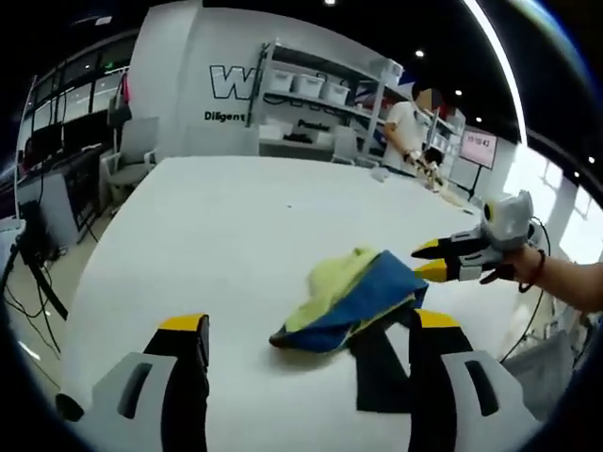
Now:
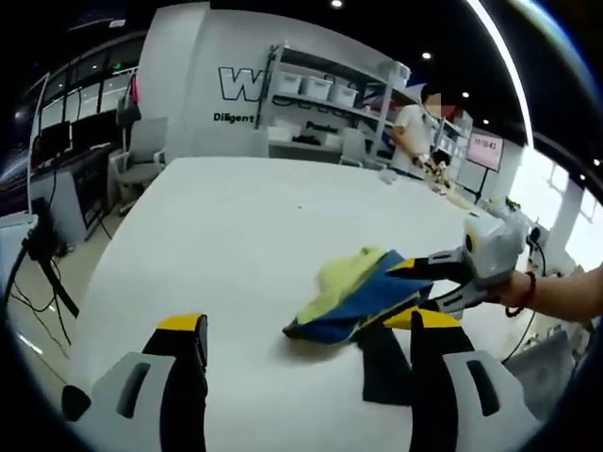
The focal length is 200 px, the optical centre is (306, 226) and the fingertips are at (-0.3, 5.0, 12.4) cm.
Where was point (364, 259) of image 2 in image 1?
[356, 260]
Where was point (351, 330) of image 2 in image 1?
[343, 337]
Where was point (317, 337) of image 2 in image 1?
[306, 346]
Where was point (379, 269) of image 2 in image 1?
[372, 271]
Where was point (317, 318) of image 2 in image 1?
[306, 326]
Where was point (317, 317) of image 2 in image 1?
[306, 325]
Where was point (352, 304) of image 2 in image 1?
[344, 309]
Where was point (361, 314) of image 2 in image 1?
[353, 319]
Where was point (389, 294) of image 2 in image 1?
[383, 297]
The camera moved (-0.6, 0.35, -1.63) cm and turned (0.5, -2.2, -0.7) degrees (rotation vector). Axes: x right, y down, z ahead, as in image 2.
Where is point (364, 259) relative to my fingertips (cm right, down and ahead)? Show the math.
Same point in image 1: (356, 260)
Lens distortion: small
Corrected for the turn = (356, 260) rotated by (-0.5, 2.2, 0.7) degrees = (364, 263)
Shift in y = 263 - 259 = 4 px, too small to triangulate
Depth by eye ~ 33.1 cm
Right of the camera ~ 10.0 cm
Down from the camera ~ 5.7 cm
From the fingertips = (right, down, depth) - fingertips = (10.0, 5.7, 33.1) - (-0.3, 5.0, 12.4) = (10.3, 0.7, 20.7) cm
Between the fingers? no
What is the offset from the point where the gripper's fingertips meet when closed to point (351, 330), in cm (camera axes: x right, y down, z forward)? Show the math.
Same point in image 1: (343, 337)
Lens distortion: too large to triangulate
Depth by eye ~ 21.0 cm
Right of the camera ~ 5.4 cm
Down from the camera ~ 12.3 cm
From the fingertips = (right, down, depth) - fingertips = (5.4, 12.3, 21.0) - (-0.3, 5.0, 12.4) = (5.7, 7.3, 8.6) cm
Between the fingers? no
